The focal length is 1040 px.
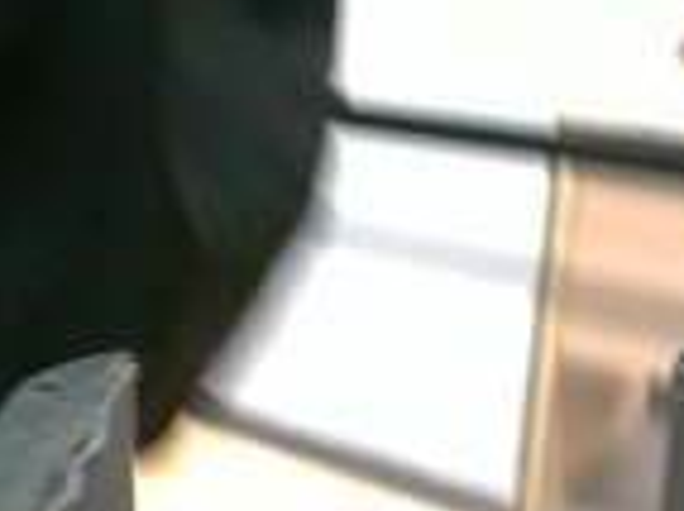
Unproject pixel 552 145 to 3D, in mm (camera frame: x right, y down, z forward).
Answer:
(238, -122, 1208)

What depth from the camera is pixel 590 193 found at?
146.6 cm

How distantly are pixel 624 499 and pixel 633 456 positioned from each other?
0.440 feet

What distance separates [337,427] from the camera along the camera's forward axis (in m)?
1.787

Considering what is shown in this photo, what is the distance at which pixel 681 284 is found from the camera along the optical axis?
1.436m

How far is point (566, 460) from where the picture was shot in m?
1.736

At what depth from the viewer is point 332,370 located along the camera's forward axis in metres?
1.754

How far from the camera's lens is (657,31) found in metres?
1.800

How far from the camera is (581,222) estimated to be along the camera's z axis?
1482 mm

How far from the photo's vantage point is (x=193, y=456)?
63.9 centimetres

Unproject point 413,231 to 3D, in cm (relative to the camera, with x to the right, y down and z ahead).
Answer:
(10.7, -3.3, 158.9)

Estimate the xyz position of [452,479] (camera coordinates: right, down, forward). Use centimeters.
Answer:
(18.0, 37.1, 169.0)

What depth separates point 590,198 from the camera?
1.468 meters
